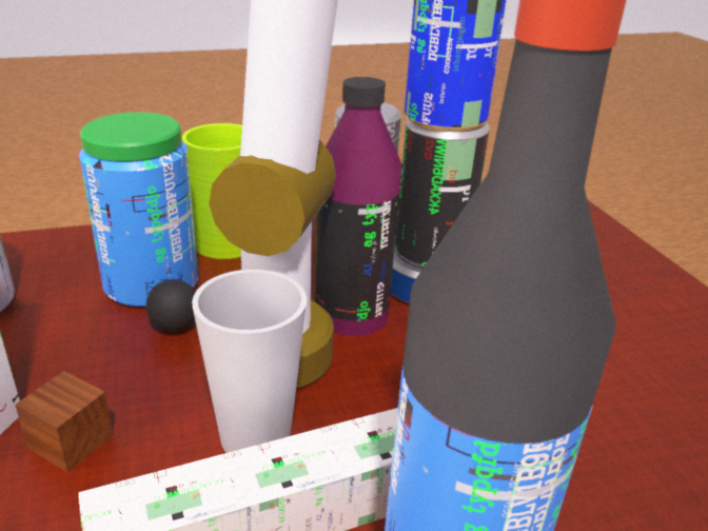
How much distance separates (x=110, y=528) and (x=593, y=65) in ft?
0.966

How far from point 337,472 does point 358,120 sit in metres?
0.240

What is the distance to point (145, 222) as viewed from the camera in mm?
515

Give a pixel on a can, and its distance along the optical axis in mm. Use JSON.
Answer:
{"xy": [435, 185], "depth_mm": 527}

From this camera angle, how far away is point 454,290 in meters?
0.233

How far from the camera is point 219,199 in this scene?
41.3 centimetres

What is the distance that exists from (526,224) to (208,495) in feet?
0.734

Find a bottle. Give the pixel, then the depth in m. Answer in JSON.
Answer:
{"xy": [359, 215], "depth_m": 0.485}

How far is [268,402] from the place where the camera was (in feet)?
1.285

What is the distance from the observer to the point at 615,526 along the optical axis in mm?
397

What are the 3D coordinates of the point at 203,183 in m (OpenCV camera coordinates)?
(-0.137, -0.075, 0.598)

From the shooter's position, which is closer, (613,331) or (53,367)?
(613,331)

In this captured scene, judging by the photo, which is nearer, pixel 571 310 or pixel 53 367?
pixel 571 310

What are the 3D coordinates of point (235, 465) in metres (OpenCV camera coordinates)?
(-0.065, 0.109, 0.359)

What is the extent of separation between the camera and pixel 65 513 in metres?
0.380

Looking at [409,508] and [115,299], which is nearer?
[409,508]

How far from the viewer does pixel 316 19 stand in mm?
361

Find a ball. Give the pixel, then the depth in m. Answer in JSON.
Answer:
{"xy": [171, 305], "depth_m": 0.508}

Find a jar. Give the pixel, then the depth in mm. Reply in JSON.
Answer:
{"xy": [139, 203], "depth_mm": 506}

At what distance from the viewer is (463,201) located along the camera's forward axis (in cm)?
53.7

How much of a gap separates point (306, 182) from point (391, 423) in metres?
0.155
